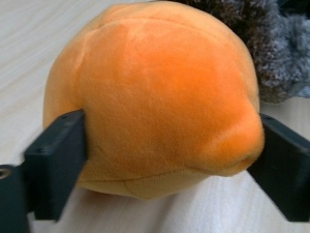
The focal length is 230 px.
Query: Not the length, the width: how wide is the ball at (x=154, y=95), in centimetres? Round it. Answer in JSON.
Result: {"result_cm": 9}
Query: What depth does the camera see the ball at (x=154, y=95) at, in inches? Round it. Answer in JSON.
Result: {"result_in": 3}
